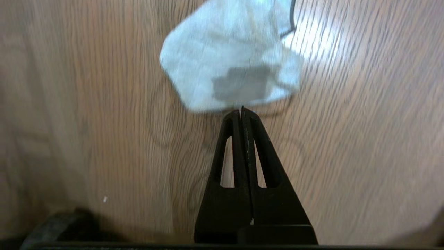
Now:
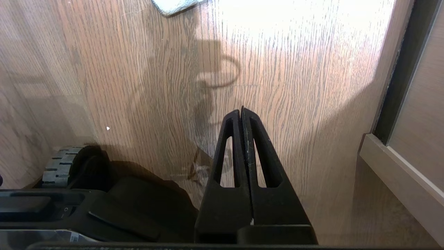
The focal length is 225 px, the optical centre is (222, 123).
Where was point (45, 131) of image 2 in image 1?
[39, 187]
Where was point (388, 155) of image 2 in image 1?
out of view
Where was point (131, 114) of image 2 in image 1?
[133, 193]
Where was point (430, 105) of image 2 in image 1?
out of view
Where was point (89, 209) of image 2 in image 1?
out of view
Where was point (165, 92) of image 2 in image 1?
[175, 182]
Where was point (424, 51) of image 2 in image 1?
out of view
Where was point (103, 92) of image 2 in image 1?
[107, 166]
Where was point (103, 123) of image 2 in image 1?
[100, 194]
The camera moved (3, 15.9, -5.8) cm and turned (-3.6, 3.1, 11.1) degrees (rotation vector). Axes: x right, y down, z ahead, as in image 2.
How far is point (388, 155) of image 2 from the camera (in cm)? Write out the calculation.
In image 1: out of view, so can't triangulate
Estimated depth: about 41.3 cm
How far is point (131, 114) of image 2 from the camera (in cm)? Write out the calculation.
In image 1: (133, 193)
Lens distortion: small
Without the rotation = (133, 193) rotated by (3.6, -3.1, -11.1) degrees = (135, 196)
Disparity in y = 196 - 114 = 82 px
Pixels from centre = 196 - 123 = 73 px
Depth = (focal length * move down - pixels from centre * move ahead) / disparity = (225 * 15.9 - 73 * (-5.8)) / 82 = (3577.5 - (-423.4)) / 82 = 4000.9 / 82 = 48.8 cm
